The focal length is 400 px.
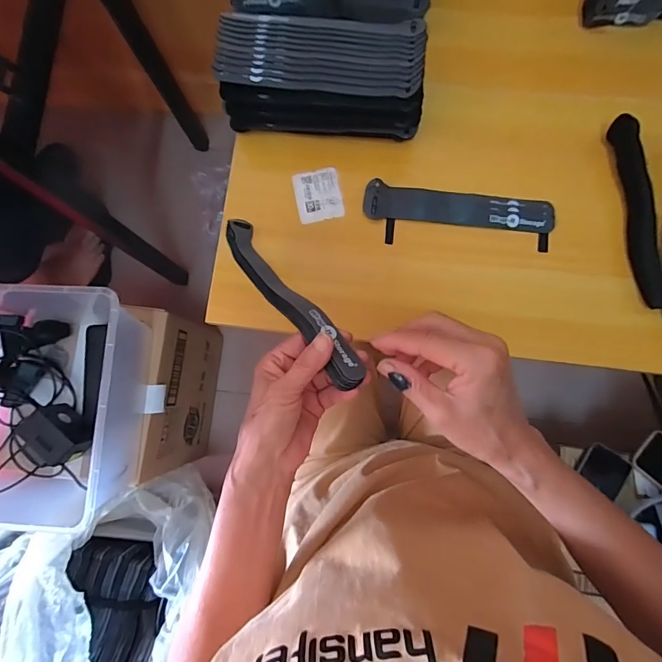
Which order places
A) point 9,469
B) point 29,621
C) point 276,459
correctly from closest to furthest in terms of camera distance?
1. point 276,459
2. point 29,621
3. point 9,469

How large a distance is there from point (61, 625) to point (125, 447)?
0.25m

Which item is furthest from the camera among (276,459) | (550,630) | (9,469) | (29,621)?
(9,469)

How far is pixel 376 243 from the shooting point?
1.412 feet

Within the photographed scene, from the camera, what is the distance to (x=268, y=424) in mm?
277

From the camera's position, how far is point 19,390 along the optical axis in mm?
626

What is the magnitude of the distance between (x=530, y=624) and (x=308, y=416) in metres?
0.19

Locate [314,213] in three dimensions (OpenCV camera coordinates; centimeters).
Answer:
(-1.8, -12.9, 43.5)

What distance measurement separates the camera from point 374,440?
51.6 centimetres

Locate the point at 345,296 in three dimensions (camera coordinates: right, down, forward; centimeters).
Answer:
(1.6, -3.8, 44.6)

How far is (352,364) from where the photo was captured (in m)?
0.29

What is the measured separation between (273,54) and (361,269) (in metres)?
0.22

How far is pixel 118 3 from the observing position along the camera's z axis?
64.5cm

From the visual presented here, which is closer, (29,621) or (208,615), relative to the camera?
(208,615)

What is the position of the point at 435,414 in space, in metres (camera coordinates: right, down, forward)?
(0.070, 0.056, 0.266)

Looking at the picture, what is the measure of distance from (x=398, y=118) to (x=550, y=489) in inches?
14.37

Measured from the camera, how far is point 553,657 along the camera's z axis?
18.9 centimetres

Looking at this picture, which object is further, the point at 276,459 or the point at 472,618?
the point at 276,459

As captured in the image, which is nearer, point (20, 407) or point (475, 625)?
point (475, 625)

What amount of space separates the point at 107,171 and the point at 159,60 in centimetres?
47.9

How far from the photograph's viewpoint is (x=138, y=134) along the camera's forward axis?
111.1 centimetres

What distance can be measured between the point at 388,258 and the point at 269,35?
0.25 meters

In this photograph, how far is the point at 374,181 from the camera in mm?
424
